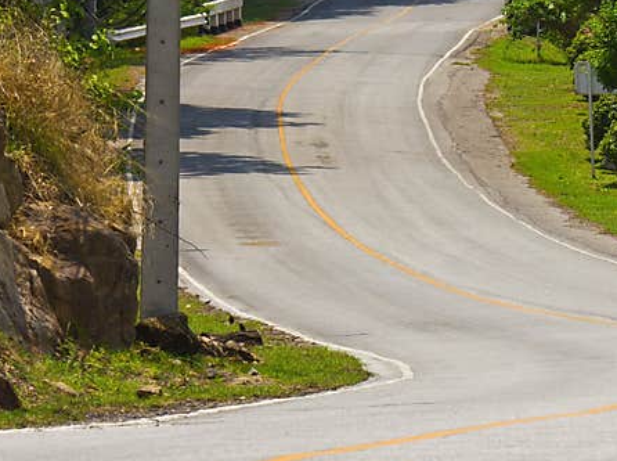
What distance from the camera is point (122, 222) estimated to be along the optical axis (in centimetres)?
1962

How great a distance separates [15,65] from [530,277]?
16.7 metres

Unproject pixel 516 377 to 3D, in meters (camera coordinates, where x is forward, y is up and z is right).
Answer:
(19.24, -1.61, 2.28)

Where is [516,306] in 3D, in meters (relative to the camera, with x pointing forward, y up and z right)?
(29.55, -1.28, 3.50)

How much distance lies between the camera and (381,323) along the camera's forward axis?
27542 mm

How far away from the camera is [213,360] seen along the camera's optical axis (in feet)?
64.1

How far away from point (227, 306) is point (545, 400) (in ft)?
47.0

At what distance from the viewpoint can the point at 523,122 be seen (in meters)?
53.9

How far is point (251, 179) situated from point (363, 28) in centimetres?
2726

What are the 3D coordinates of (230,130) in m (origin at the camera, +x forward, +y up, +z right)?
(51.09, 2.88, -2.25)

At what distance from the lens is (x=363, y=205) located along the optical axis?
41.8 m

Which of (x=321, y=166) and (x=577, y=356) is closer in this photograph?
(x=577, y=356)

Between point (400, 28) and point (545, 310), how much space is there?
1674 inches

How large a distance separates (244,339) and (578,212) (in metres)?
20.9

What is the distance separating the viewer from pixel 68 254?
1811 cm

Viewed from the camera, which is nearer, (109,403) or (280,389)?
(109,403)

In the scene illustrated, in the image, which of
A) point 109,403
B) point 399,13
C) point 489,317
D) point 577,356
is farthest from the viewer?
point 399,13

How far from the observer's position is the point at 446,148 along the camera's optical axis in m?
49.8

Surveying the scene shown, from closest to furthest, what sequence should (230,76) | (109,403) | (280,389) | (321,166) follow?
(109,403)
(280,389)
(321,166)
(230,76)

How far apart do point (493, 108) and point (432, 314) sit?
28.4m

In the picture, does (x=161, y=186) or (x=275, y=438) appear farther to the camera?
(x=161, y=186)

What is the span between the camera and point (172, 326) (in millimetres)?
19481

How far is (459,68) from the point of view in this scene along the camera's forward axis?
63.0 m
